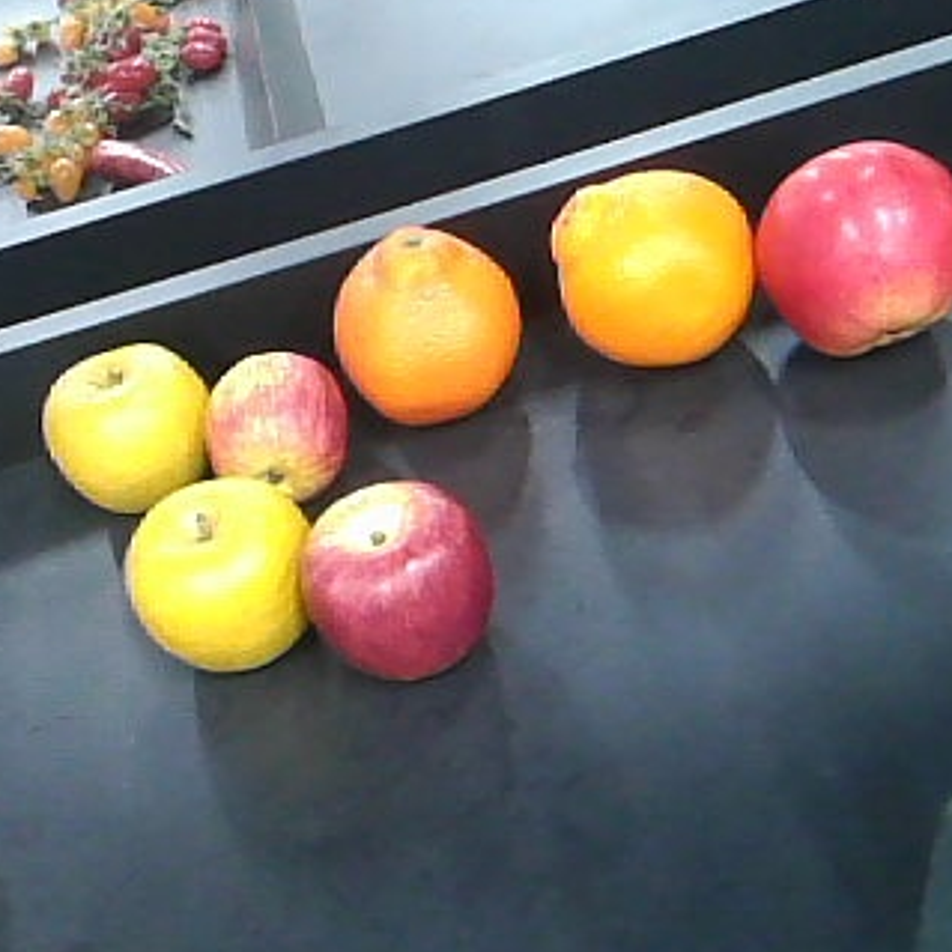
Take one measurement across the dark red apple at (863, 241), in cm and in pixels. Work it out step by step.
Real size ≈ 8.9 cm
Opposite edges: (820, 154), (910, 333)
Size in the image = √((910 - 820)² + (333 - 154)²) = 200 px
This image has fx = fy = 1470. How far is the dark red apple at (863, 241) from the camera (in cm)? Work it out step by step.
Distance from the camera = focal length × real size / size in the image = 1470 × 8.9 / 200 = 65.4 cm
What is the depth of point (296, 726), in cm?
60.8
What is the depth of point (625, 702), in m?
0.58
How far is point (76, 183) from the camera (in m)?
0.98
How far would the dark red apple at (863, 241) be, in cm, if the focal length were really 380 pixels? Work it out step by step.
Distance from the camera = focal length × real size / size in the image = 380 × 8.9 / 200 = 16.9 cm
